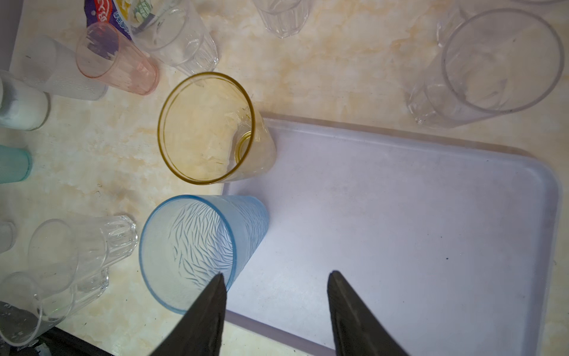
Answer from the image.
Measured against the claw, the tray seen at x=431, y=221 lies right.
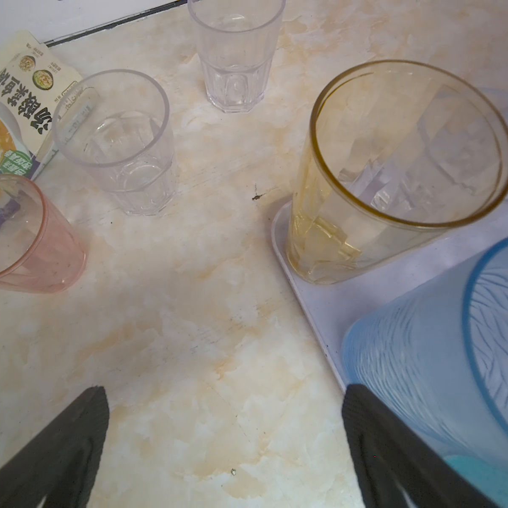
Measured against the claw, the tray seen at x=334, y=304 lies right.
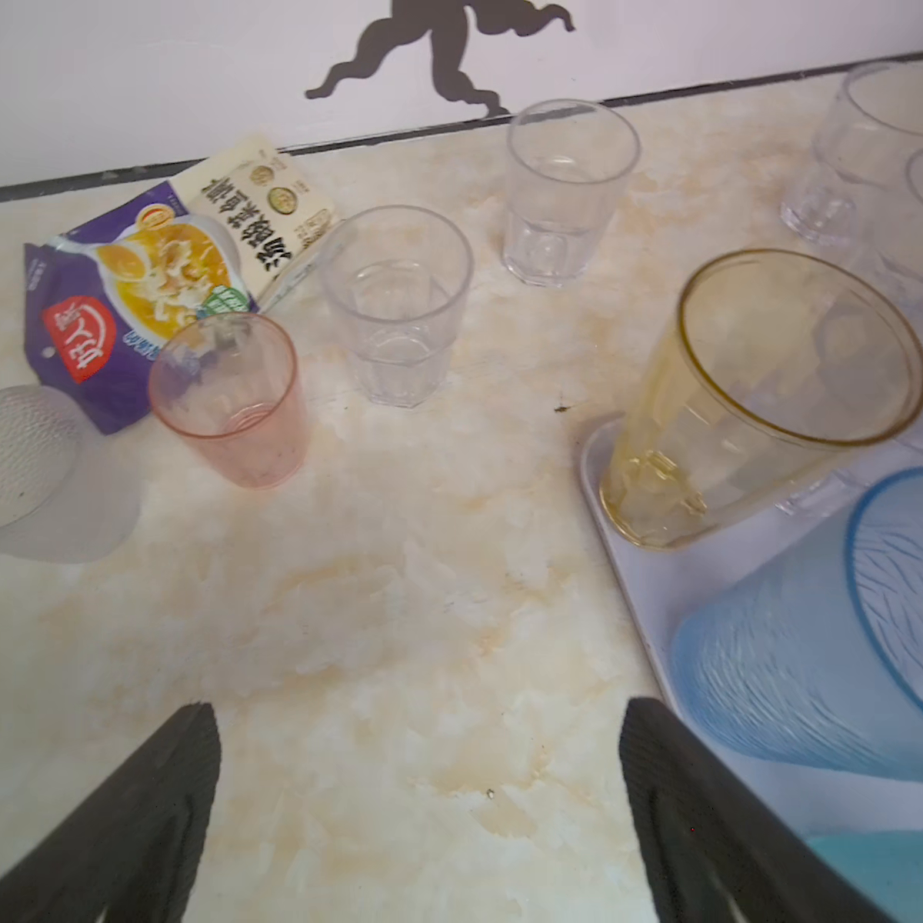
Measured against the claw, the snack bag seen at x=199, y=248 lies left.
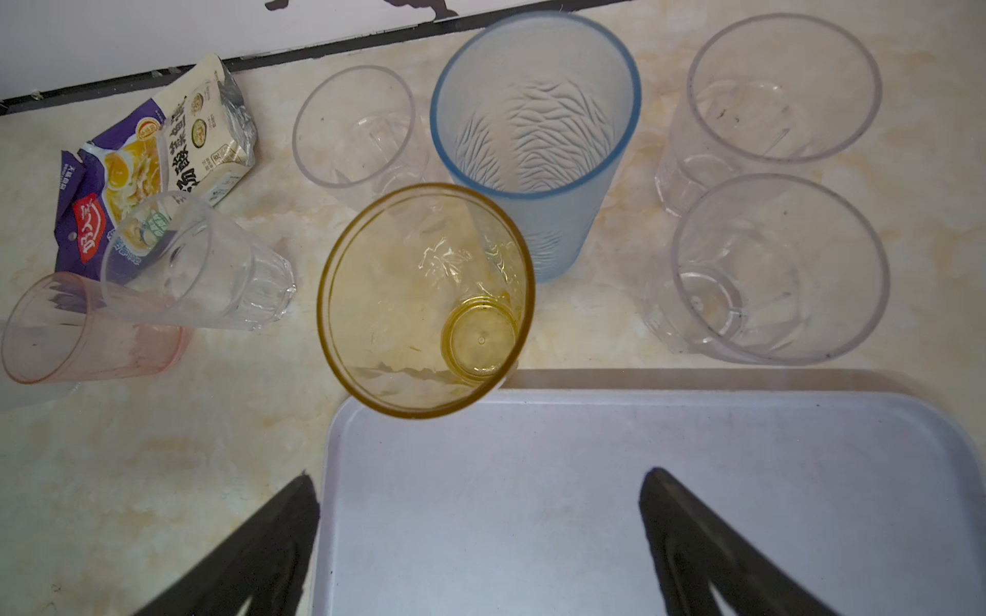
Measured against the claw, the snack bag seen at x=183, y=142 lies left.
